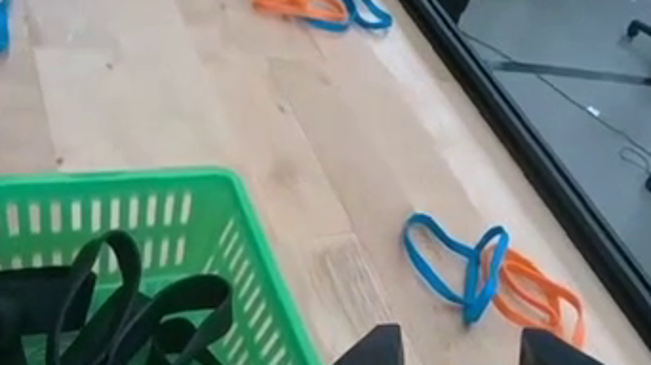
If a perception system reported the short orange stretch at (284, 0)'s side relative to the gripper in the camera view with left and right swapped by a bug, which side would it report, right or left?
Right.
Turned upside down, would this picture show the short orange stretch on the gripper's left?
No.
